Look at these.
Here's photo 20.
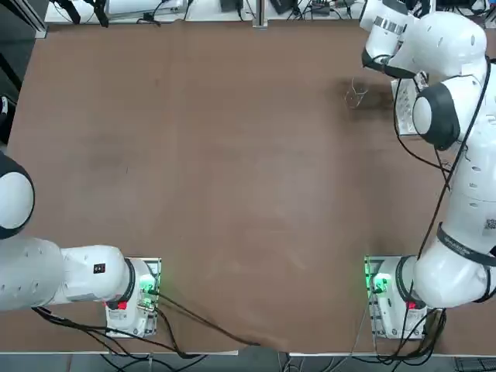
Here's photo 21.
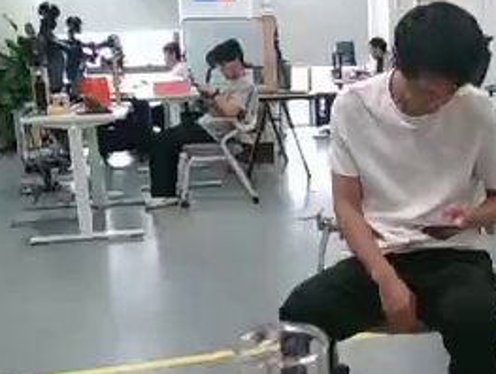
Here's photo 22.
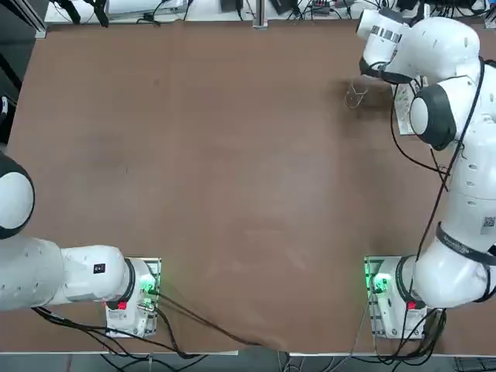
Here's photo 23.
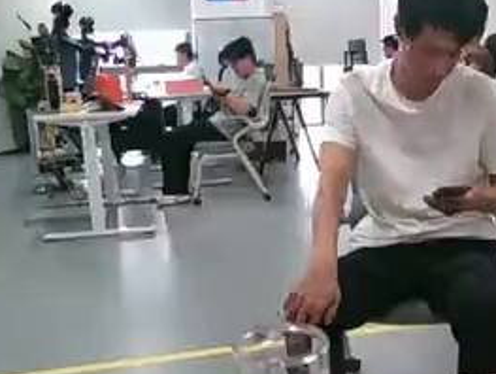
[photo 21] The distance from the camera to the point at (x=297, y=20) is 22.4 ft.
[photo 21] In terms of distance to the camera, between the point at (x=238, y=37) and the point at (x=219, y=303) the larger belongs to the point at (x=238, y=37).
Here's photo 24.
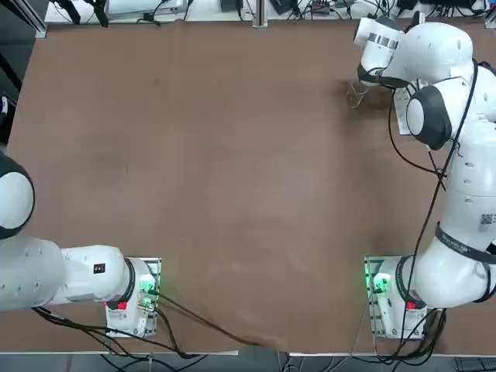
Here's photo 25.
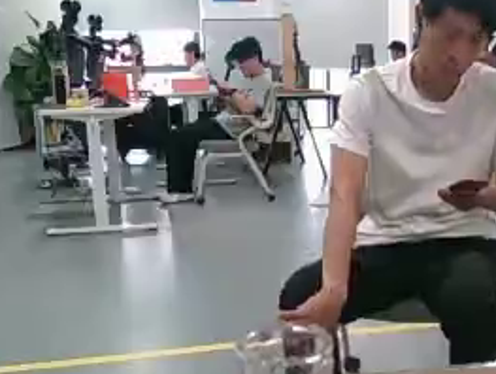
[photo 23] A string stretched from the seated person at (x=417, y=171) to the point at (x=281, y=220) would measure 10.0 ft.
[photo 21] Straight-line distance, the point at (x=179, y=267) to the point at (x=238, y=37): 10.2 ft.
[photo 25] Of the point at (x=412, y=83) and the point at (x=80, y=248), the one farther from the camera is the point at (x=80, y=248).
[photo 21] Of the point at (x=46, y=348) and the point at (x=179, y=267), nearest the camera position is the point at (x=46, y=348).
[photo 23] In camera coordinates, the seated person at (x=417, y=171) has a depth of 5.3 ft.
